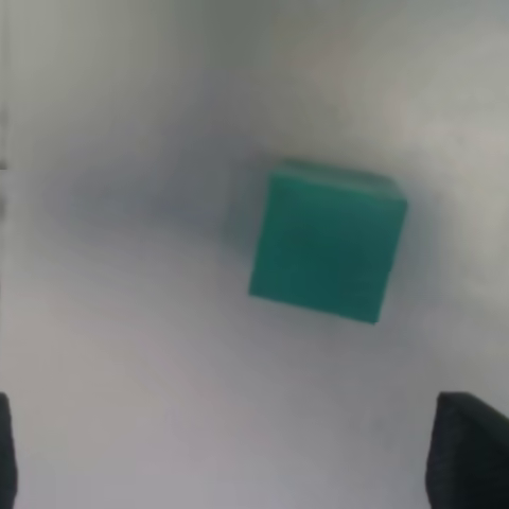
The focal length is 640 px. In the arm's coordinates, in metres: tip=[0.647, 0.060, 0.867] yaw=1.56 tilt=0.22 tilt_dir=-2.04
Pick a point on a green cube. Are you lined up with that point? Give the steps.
Green cube: at (328, 242)
Going straight down, the gripper lands at: (269, 279)
Gap right in the image ≈ 0.017 m
Gap up in the image ≈ 0.012 m
Image right, in the arm's axes = (cos(yaw), sin(yaw)) = (cos(1.56), sin(1.56)) = (0.011, 1.000)
Image up, in the arm's axes = (-sin(yaw), cos(yaw)) = (-1.000, 0.011)
Move = gap right · image right + gap up · image up = 0.017 · (0.011, 1.000) + 0.012 · (-1.000, 0.011) = (-0.012, 0.017) m
Goal = tip + move = (0.647, 0.060) + (-0.012, 0.017) = (0.635, 0.077) m
Length of the move = √((-0.012)² + 0.017²) = 0.021 m
Lined up (within 0.02 m)? 0.021 ≥ 0.02, so no
